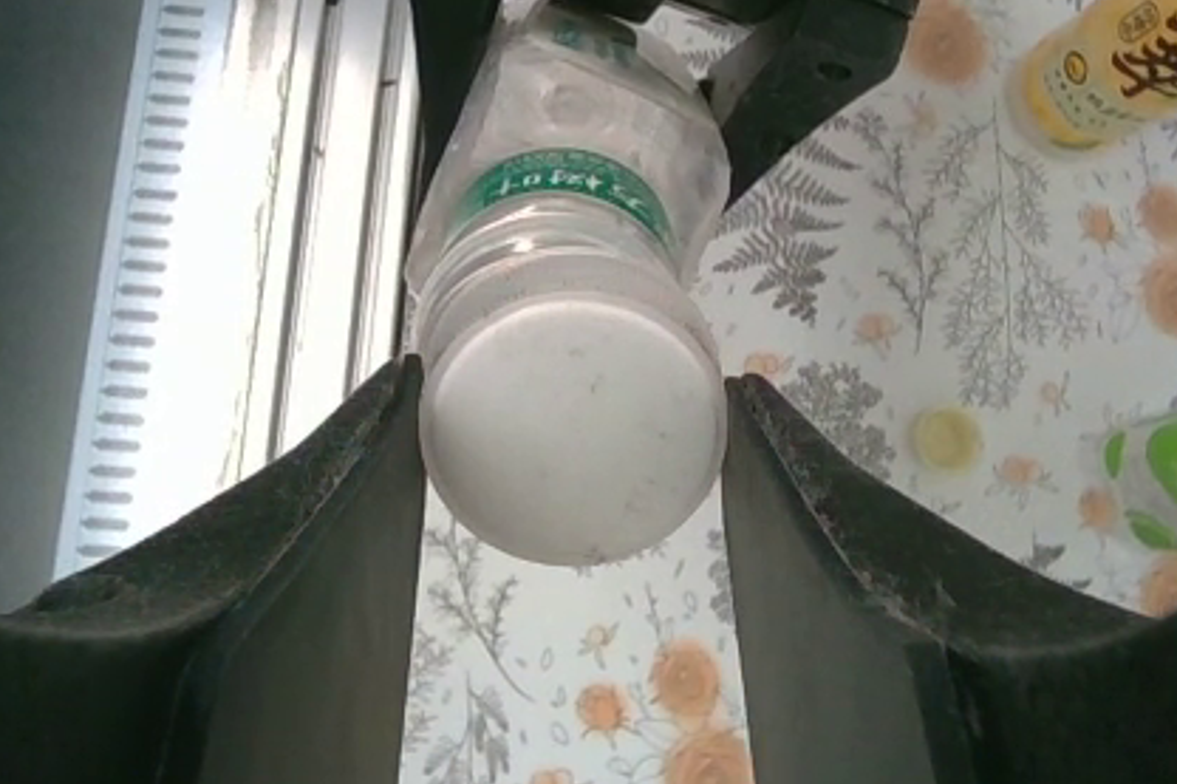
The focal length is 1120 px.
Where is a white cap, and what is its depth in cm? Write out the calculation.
Position in the image: (575, 383)
Opposite edges: (569, 253), (578, 564)
Span in the image = sqrt((578 - 569)^2 + (564 - 253)^2) = 311 px
Physical span ≈ 4.1 cm
Distance from the camera = focal length * physical span / span in the image = 1120 * 4.1 / 311 = 14.8 cm
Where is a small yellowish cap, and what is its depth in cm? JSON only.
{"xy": [946, 437], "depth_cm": 52.2}
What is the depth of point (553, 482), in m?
0.14
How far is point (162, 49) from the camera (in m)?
0.51
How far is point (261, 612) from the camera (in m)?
0.07
